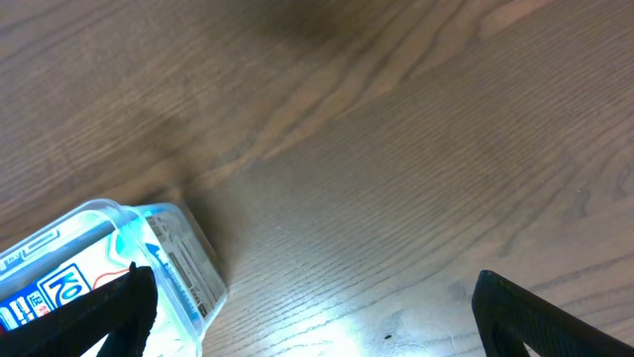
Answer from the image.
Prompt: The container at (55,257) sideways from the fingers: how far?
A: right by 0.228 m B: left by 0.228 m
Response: B

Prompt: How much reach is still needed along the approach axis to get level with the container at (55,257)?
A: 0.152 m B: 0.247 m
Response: A

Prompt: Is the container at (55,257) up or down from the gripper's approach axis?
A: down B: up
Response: A

